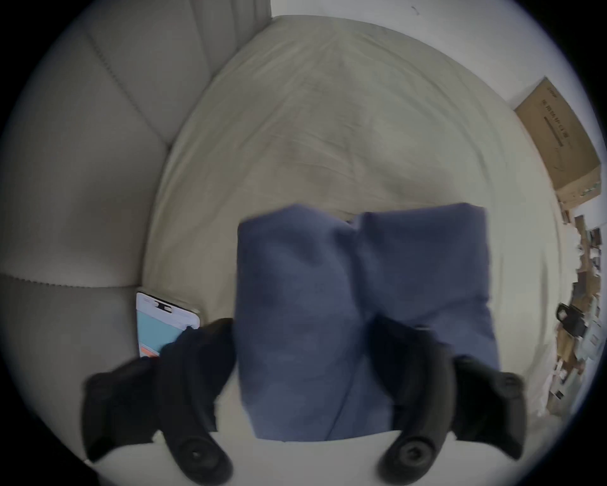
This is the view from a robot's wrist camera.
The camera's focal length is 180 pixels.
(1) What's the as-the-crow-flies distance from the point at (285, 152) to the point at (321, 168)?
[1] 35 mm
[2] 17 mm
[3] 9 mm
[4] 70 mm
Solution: [1] 35 mm
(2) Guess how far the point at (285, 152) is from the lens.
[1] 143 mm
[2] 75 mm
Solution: [1] 143 mm
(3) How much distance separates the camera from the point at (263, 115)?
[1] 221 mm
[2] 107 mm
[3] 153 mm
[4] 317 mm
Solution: [3] 153 mm
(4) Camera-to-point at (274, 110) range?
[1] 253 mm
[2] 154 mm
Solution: [2] 154 mm
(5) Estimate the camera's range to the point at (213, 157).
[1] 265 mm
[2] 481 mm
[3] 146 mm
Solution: [3] 146 mm
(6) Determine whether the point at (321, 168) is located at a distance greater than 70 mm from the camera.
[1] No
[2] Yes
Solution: [2] Yes
